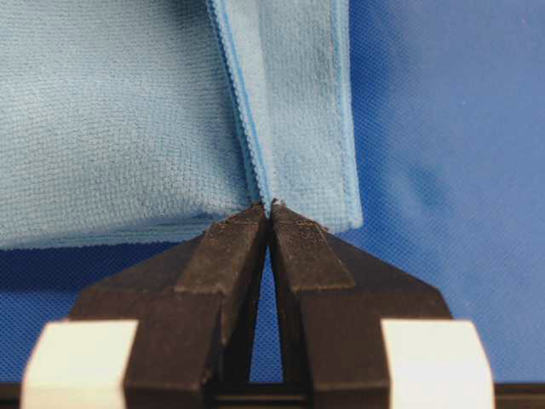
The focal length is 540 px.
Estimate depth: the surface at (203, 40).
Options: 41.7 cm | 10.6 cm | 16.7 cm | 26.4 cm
16.7 cm

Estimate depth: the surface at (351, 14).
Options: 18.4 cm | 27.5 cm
18.4 cm

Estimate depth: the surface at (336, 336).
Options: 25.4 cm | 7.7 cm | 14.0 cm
7.7 cm

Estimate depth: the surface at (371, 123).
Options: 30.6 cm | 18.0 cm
18.0 cm

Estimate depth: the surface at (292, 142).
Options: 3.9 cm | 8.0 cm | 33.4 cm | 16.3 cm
16.3 cm

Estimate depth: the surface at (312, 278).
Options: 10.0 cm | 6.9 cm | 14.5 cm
10.0 cm

